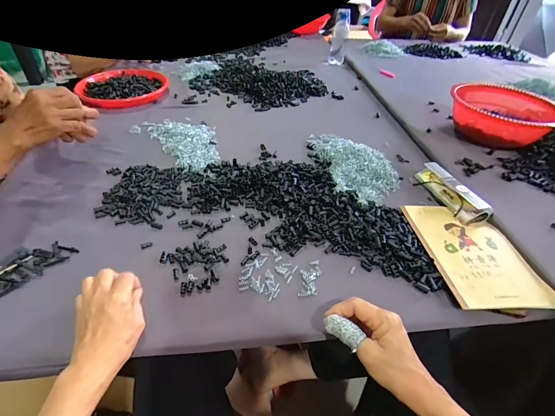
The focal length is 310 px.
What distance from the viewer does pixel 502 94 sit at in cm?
87.2

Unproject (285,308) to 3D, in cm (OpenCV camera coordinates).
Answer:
(1.0, 13.3, 40.7)

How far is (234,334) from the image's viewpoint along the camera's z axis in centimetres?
38.2

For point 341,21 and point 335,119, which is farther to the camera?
point 341,21

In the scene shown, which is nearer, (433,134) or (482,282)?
(482,282)

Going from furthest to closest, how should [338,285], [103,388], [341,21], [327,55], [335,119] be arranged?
[327,55], [341,21], [335,119], [338,285], [103,388]

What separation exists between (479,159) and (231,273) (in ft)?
1.98

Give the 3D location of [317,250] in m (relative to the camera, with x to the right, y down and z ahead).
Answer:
(0.063, 0.068, 0.488)

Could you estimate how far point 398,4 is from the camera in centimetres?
168.1

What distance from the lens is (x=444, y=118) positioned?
858 millimetres

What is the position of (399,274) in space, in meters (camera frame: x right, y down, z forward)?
(0.181, 0.098, 0.458)

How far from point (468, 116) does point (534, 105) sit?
0.22 meters

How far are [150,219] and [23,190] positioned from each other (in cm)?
27.5

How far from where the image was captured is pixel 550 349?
0.50 m

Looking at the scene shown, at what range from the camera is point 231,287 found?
1.400ft

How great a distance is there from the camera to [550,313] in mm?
434

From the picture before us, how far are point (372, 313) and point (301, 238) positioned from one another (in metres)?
0.18

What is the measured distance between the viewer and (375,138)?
0.81 metres

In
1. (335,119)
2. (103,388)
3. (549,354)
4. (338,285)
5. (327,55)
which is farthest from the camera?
(327,55)

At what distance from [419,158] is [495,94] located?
41.2 centimetres

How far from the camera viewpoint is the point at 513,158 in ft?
2.31

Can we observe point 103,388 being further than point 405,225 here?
No
